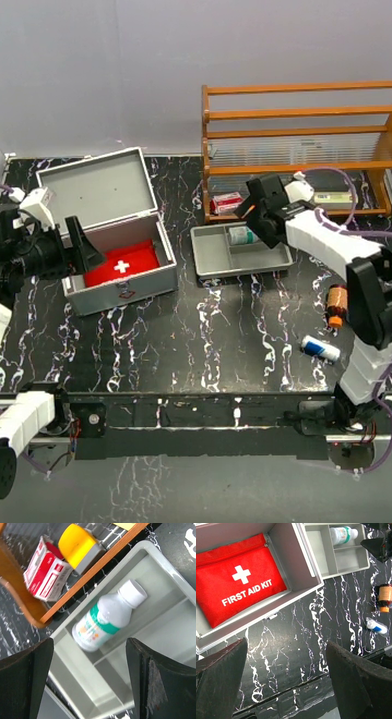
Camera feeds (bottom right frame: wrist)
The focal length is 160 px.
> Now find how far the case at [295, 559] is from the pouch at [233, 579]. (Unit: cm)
13.3
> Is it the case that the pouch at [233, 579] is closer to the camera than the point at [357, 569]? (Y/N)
Y
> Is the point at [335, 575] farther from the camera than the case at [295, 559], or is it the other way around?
point at [335, 575]
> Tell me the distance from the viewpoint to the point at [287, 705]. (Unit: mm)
426
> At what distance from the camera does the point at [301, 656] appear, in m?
0.440
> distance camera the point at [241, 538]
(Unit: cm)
32.5
